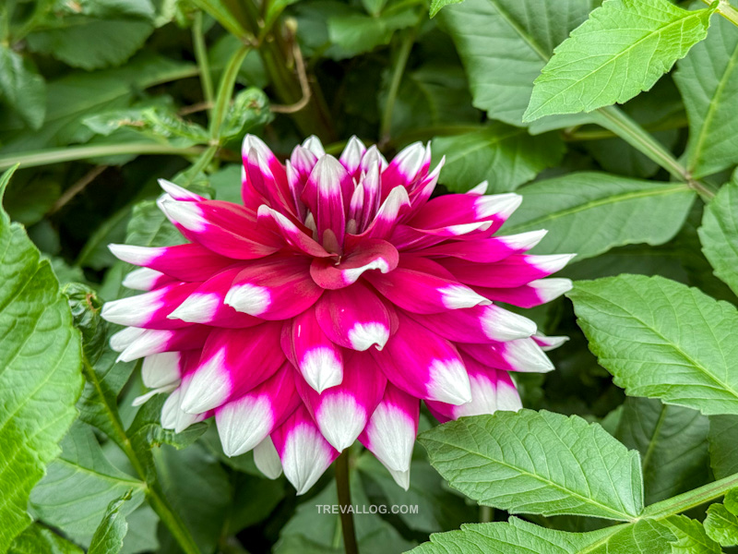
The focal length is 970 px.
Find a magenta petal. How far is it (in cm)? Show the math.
Location: (174, 259)
Edge pixels: (110, 250), (231, 264)
Size in pixels = √((231 − 110)² + (264 − 250)²) = 122 px
Actual size ≈ 3.8 cm
Depth = focal length × actual size / size in pixels = 970 × 3.8 / 122 = 30.2 cm
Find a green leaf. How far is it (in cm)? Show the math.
Location: (539, 463)
Edge pixels: (421, 441), (642, 484)
Size in pixels = √((642 − 421)² + (484 − 441)²) = 225 px
Actual size ≈ 6.6 cm
Depth = focal length × actual size / size in pixels = 970 × 6.6 / 225 = 28.5 cm
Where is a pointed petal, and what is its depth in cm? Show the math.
Location: (505, 270)
Edge pixels: (441, 264), (573, 257)
Size in pixels = √((573 − 441)² + (264 − 257)²) = 132 px
Actual size ≈ 4.2 cm
Depth = focal length × actual size / size in pixels = 970 × 4.2 / 132 = 30.9 cm
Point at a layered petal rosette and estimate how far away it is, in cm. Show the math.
Location: (335, 306)
Edge pixels: (110, 320), (567, 287)
Size in pixels = √((567 − 110)² + (320 − 287)²) = 458 px
Actual size ≈ 14.0 cm
Depth = focal length × actual size / size in pixels = 970 × 14.0 / 458 = 29.7 cm
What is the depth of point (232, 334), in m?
0.291
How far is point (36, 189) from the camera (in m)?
0.496
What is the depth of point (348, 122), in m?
0.527
